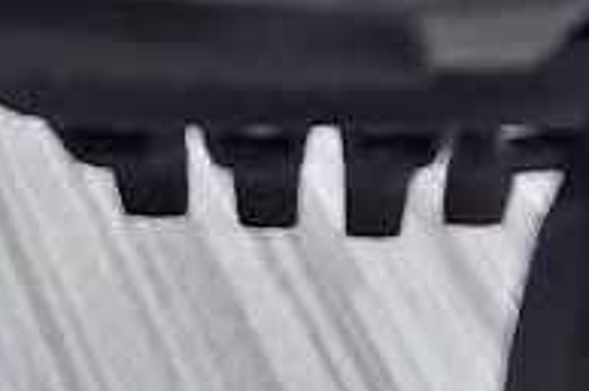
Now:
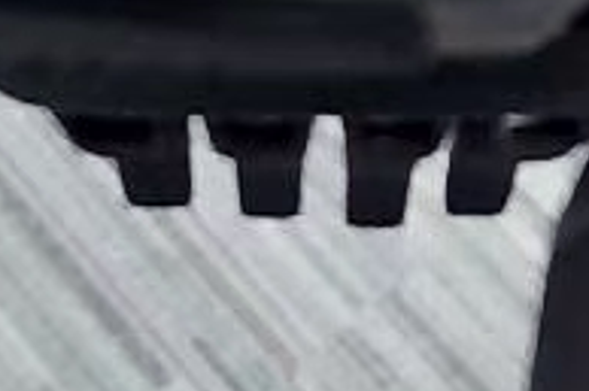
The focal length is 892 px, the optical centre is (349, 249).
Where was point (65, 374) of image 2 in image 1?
out of view
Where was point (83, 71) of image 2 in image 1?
on the gripper
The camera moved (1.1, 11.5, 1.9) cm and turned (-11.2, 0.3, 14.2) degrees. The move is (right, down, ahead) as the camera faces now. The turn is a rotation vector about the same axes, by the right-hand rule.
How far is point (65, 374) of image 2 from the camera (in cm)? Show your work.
Match in image 1: out of view, so can't triangulate
Depth ≈ 57.4 cm
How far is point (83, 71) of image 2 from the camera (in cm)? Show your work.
Match in image 1: it moves with the camera, so can't triangulate
Depth ≈ 5.8 cm
